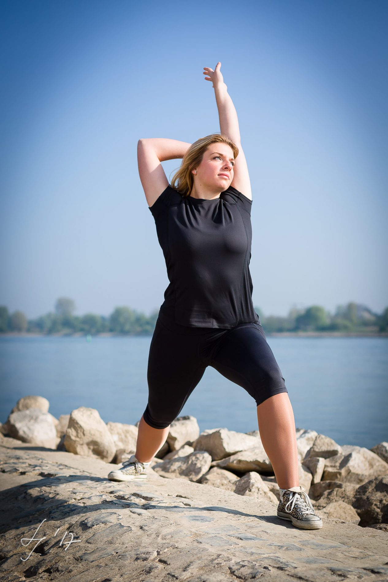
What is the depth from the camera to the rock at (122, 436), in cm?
493.8
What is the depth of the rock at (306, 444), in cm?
470.3
